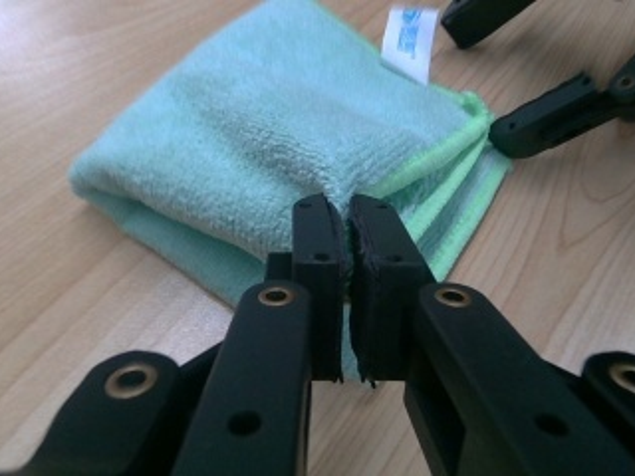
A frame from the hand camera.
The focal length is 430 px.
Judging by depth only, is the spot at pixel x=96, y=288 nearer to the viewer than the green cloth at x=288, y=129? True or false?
False

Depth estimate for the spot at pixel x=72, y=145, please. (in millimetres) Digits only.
174

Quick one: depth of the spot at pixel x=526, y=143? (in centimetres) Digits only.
17

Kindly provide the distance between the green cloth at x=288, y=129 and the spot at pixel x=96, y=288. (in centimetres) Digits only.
9

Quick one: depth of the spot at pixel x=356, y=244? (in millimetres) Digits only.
97

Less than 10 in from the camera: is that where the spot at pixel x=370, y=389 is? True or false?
True

